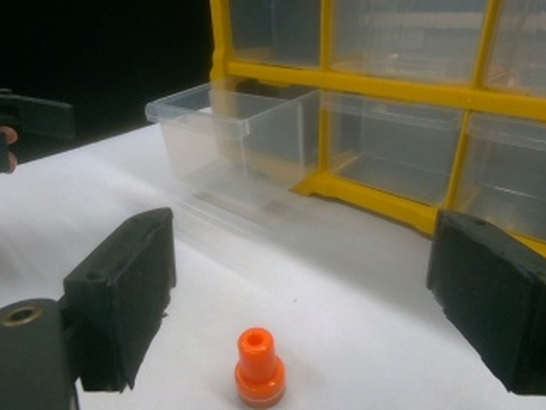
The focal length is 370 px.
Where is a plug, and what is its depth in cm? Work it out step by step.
Pixel: (260, 366)
Edges: (236, 367), (284, 367)
Span in the image = 284 - 236 = 48 px
True span ~ 2.5 cm
Distance from the camera = focal length * true span / span in the image = 370 * 2.5 / 48 = 19.3 cm
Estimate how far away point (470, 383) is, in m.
0.20
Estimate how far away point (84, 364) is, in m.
0.07
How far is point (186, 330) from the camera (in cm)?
23.5
